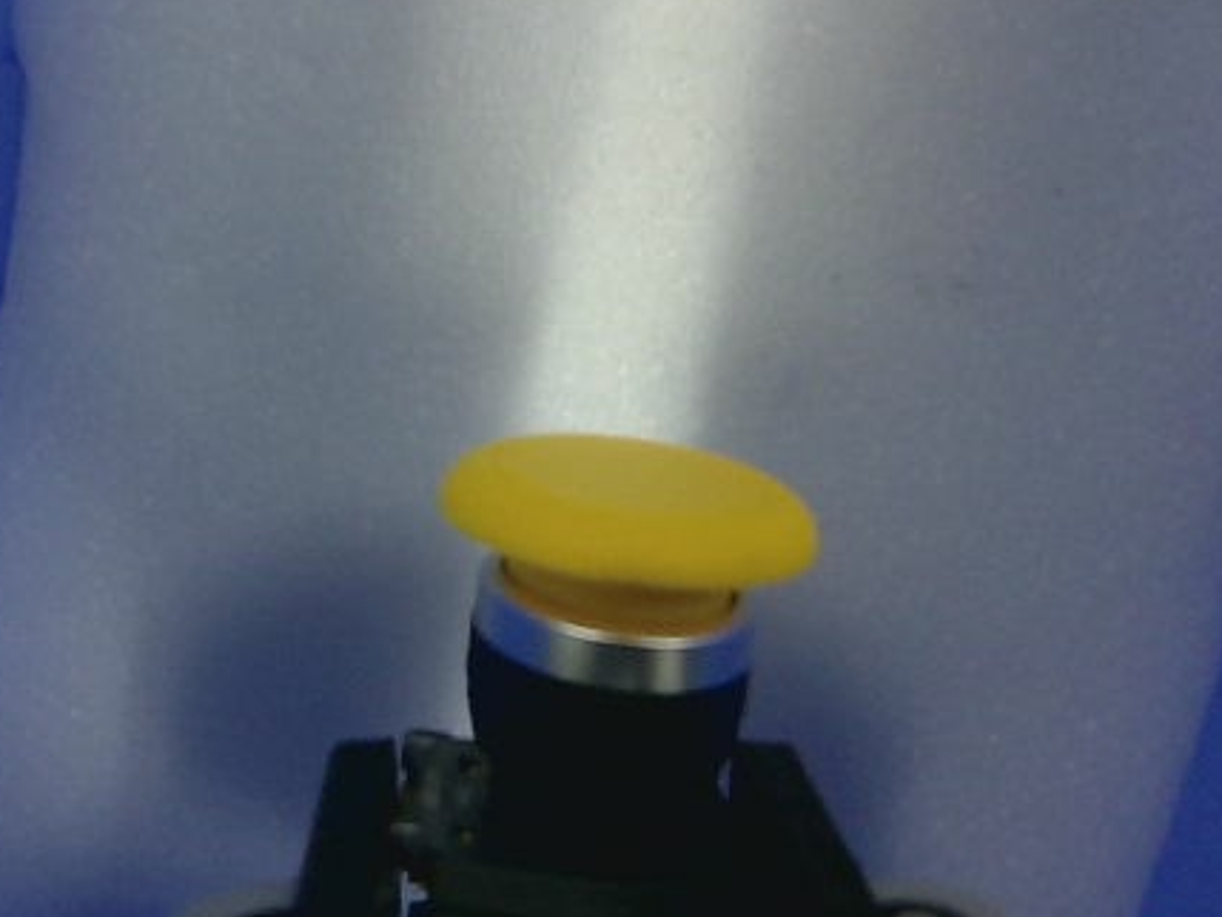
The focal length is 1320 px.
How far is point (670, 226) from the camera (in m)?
0.174
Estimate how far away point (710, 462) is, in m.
0.159
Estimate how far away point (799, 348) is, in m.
0.177
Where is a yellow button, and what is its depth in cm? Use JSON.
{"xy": [576, 505], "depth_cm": 14.1}
